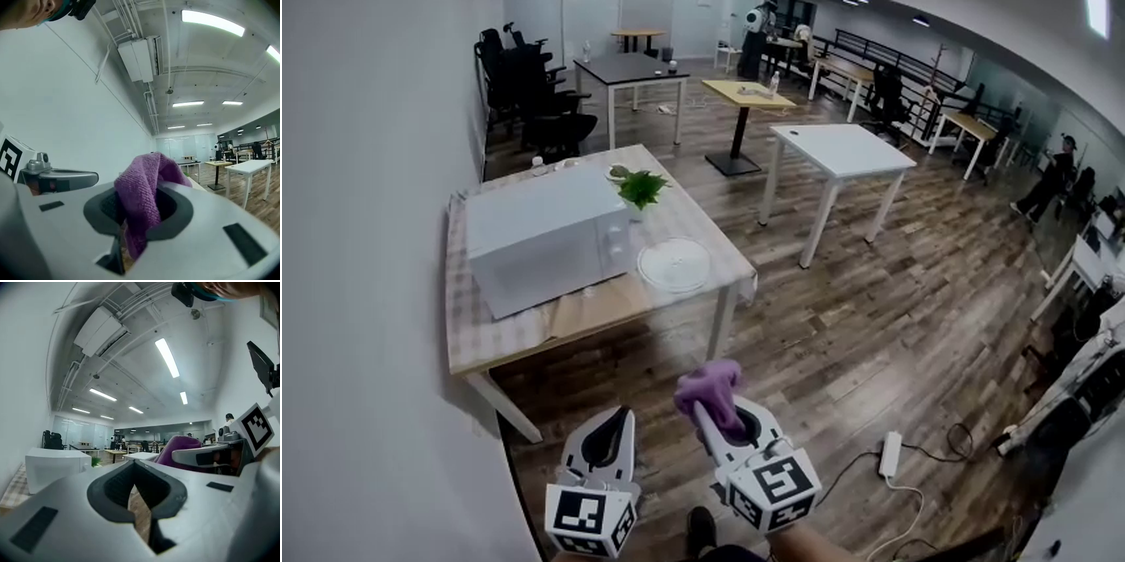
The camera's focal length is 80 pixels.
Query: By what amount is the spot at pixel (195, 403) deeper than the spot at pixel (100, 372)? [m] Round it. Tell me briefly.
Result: Just about 1.5 meters.
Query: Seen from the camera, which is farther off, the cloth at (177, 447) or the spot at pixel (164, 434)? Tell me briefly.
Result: Probably the spot at pixel (164, 434).
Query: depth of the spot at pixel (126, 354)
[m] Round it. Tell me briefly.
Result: 1.9 meters.
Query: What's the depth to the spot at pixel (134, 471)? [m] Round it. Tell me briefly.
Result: Depth: 0.1 meters.
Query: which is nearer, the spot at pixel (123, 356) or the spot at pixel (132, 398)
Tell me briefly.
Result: I'd say the spot at pixel (123, 356).
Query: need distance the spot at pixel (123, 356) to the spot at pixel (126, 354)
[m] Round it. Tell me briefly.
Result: Estimated: 0.1 meters.
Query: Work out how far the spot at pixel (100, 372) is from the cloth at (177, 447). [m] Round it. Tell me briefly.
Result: That's roughly 3.6 meters.
